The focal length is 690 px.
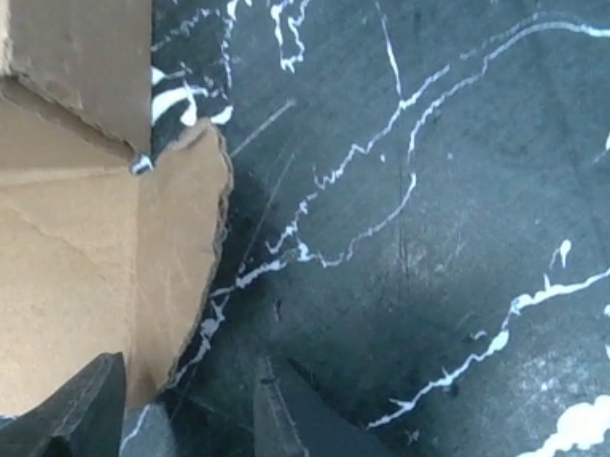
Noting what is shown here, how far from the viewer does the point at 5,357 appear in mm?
169

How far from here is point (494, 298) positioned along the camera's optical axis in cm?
15.1

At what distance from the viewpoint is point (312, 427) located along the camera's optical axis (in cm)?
9.7

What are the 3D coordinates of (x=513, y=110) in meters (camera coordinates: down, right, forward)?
(-0.025, 0.044, 0.156)

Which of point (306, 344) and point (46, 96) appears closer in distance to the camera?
point (46, 96)

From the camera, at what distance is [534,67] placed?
0.512 ft

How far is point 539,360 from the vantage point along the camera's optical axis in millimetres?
148

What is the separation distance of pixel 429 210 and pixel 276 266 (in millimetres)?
36

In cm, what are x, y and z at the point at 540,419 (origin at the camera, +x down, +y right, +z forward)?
(4.0, 4.8, 14.6)

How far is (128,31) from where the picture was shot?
6.26 inches

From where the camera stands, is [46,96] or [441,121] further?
[441,121]

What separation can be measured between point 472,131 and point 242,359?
72 mm

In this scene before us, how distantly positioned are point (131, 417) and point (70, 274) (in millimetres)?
39

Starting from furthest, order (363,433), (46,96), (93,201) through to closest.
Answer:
(93,201), (46,96), (363,433)

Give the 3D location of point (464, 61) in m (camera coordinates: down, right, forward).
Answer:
(-0.036, 0.034, 0.159)

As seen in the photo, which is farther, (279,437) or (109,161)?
(109,161)

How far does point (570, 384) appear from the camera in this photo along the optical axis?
14.6cm

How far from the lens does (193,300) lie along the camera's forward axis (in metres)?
0.153

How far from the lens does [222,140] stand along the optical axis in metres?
0.165

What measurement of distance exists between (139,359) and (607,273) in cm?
10.4

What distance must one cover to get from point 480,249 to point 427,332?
2.1 centimetres

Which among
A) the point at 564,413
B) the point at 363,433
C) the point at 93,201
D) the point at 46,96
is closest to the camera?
the point at 363,433

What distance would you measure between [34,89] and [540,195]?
10.4cm
